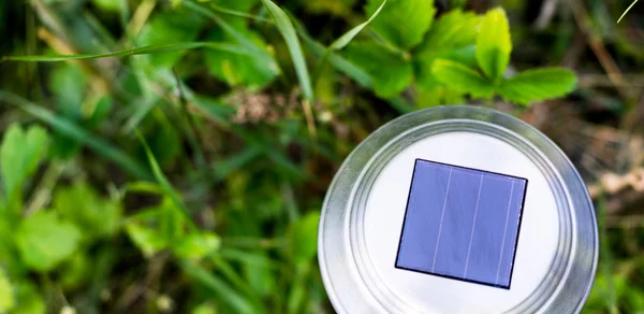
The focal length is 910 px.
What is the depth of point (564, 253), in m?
0.31
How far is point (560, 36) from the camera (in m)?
0.50
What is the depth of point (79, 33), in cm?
47.4
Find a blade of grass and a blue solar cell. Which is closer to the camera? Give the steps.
Blade of grass: at (166, 184), depth: about 39.5 cm
Blue solar cell: at (462, 223), depth: about 31.2 cm
Depths: 31.2 < 39.5
Closer to the camera: blue solar cell
